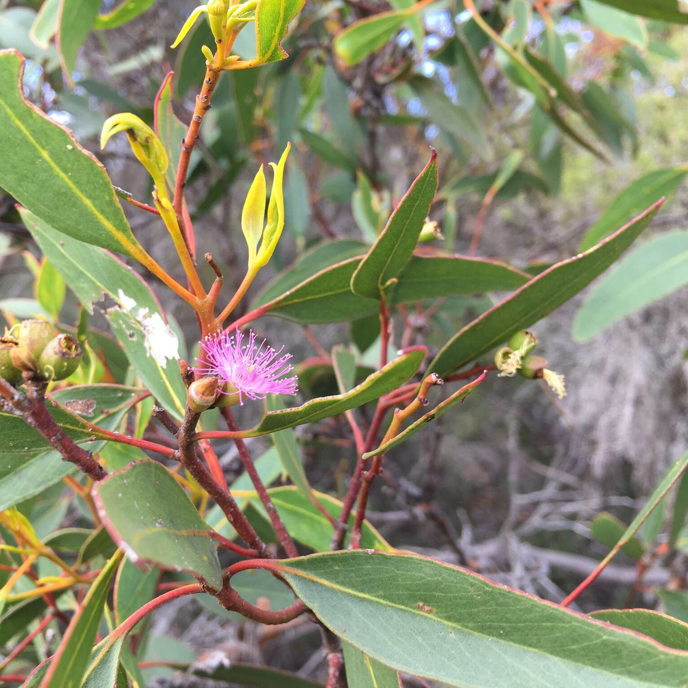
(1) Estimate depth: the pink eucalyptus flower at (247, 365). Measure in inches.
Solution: 6.4
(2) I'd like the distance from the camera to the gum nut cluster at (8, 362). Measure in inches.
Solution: 5.5
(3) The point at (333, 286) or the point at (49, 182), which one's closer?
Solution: point at (49, 182)
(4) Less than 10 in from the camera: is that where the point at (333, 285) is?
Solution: yep
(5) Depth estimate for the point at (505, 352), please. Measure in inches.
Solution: 7.5
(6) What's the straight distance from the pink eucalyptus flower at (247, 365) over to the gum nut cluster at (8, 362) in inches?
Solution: 2.1
